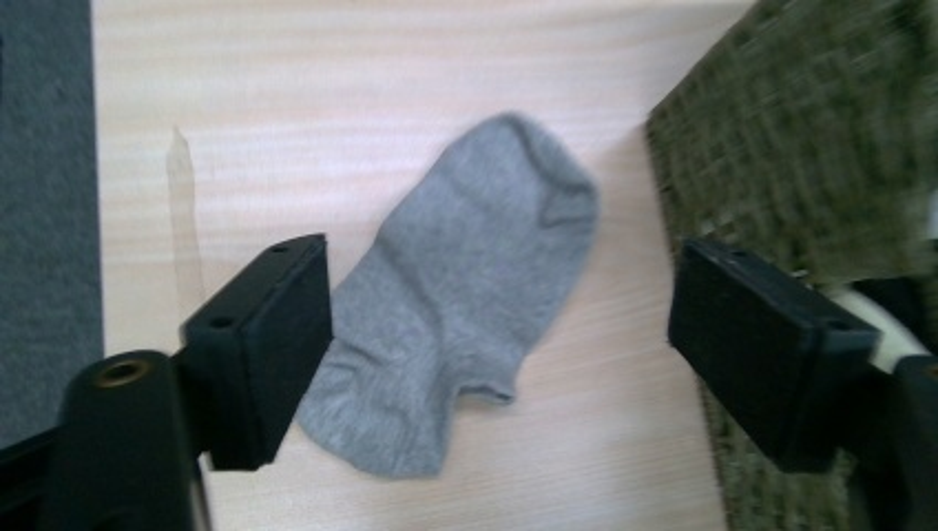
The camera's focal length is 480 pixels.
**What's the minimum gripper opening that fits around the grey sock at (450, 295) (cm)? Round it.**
It measures about 8 centimeters.

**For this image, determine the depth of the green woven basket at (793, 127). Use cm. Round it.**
Somewhere near 14 centimeters.

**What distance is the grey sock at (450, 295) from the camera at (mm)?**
Maybe 198 millimeters.

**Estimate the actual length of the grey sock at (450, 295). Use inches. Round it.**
Roughly 6 inches.

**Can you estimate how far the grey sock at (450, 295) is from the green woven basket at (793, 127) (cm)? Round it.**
About 13 centimeters.

